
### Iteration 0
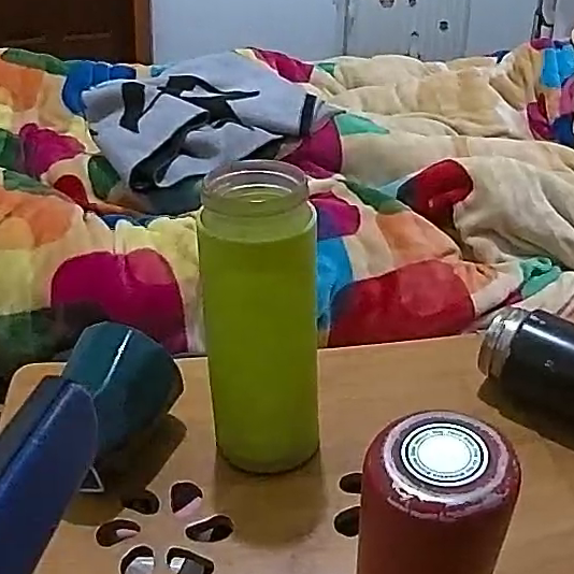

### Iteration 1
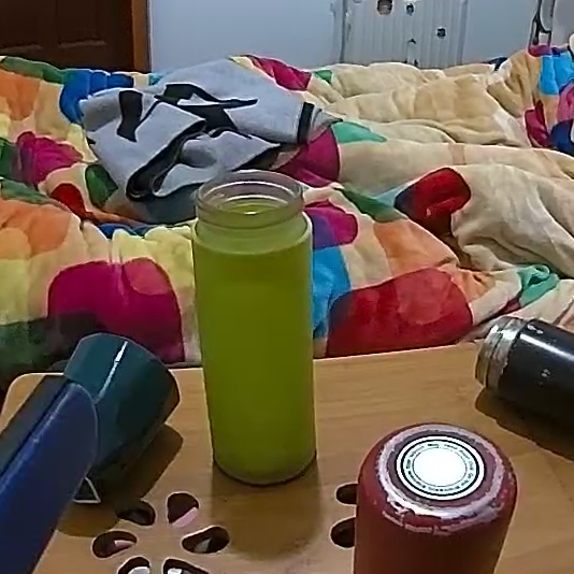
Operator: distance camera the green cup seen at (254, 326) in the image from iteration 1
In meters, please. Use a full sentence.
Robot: The green cup seen at (254, 326) in the image from iteration 1 appears at a camera distance of 0.329m.
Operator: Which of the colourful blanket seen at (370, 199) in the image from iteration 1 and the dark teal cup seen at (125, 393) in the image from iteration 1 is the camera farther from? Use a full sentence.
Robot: Depth comparison of the colourful blanket seen at (370, 199) in the image from iteration 1 and the dark teal cup seen at (125, 393) in the image from iteration 1: the farther is the colourful blanket.
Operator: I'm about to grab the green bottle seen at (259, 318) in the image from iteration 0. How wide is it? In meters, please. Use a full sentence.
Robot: To fit around the green bottle seen at (259, 318) in the image from iteration 0, the fingers should spread 0.061m.
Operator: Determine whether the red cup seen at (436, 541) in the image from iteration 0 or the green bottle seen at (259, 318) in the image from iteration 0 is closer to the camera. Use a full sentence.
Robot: Between the red cup seen at (436, 541) in the image from iteration 0 and the green bottle seen at (259, 318) in the image from iteration 0, the lens is nearest to the red cup.
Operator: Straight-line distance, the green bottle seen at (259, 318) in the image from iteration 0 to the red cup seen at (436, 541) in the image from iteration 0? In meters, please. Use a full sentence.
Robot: Going straight from the green bottle seen at (259, 318) in the image from iteration 0 to the red cup seen at (436, 541) in the image from iteration 0 covers 0.154m.
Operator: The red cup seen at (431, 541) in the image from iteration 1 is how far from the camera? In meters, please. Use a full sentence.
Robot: In camera coordinates, the red cup seen at (431, 541) in the image from iteration 1 has a depth of 0.211m.
